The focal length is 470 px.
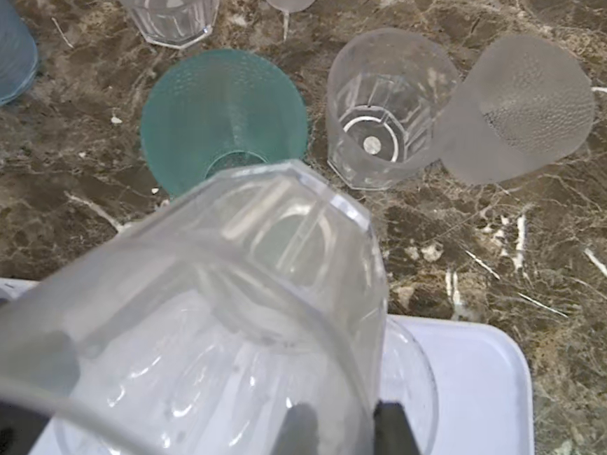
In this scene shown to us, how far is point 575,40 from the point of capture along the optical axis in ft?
1.259

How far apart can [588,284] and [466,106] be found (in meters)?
0.177

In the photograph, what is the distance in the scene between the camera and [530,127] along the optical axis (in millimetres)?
268

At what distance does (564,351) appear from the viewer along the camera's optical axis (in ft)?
1.108

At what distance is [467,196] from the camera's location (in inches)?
13.89

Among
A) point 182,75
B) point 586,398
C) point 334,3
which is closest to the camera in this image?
point 182,75

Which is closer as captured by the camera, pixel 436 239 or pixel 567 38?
pixel 436 239

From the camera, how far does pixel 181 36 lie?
341 millimetres

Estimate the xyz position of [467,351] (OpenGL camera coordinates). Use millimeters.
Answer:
(114, -78, -329)

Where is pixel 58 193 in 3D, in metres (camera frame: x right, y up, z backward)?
(-0.163, 0.024, -0.333)

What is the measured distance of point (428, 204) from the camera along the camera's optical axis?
0.350m

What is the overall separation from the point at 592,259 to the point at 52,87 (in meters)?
0.419

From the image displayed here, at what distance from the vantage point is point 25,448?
0.101m

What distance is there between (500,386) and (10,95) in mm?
384

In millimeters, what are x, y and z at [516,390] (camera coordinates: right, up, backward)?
(146, -102, -325)

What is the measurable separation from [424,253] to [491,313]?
62 mm

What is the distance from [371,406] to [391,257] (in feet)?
0.789

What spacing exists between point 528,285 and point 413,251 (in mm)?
90

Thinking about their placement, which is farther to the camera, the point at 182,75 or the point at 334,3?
the point at 334,3

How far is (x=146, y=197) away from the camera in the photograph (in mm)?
337

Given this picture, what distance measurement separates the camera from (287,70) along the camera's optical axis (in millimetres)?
363

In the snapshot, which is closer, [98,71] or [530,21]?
[98,71]

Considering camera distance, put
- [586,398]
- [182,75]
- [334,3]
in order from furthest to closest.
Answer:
[334,3]
[586,398]
[182,75]
